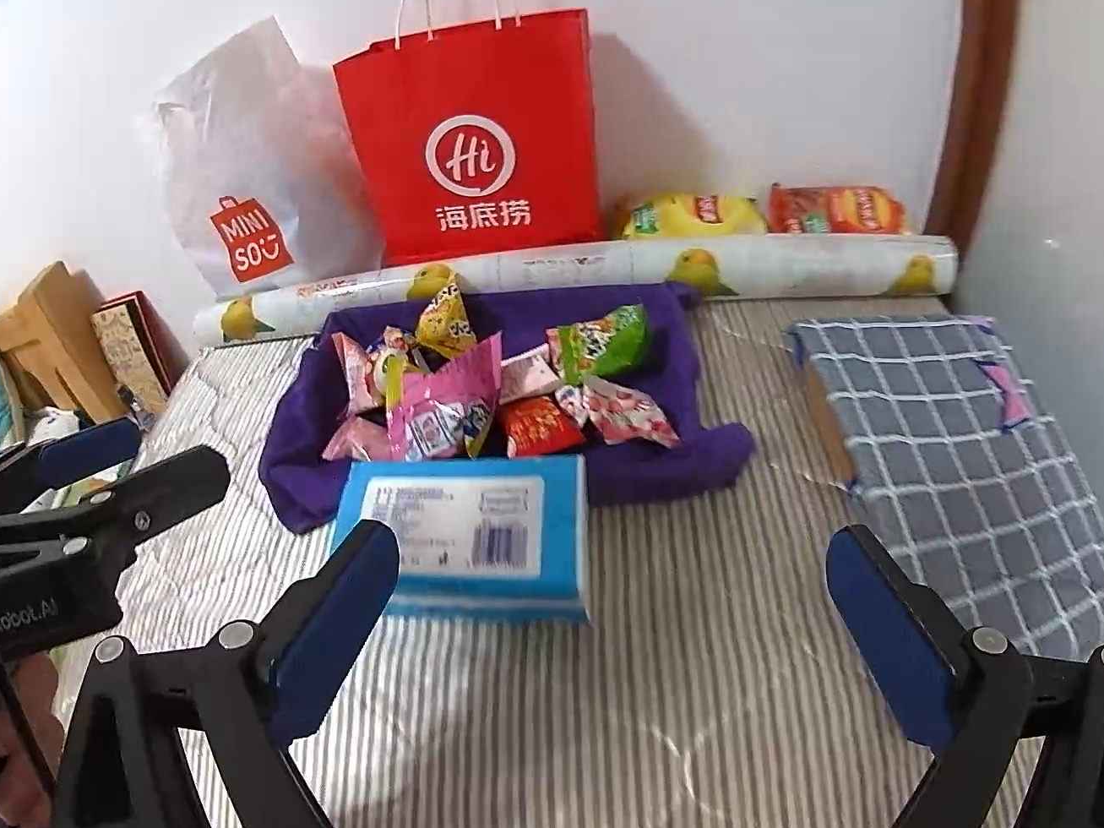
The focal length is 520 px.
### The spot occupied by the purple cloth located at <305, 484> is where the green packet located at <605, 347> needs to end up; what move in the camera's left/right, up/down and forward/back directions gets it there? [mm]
Left: 221mm, down: 102mm, back: 66mm

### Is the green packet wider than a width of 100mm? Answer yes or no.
No

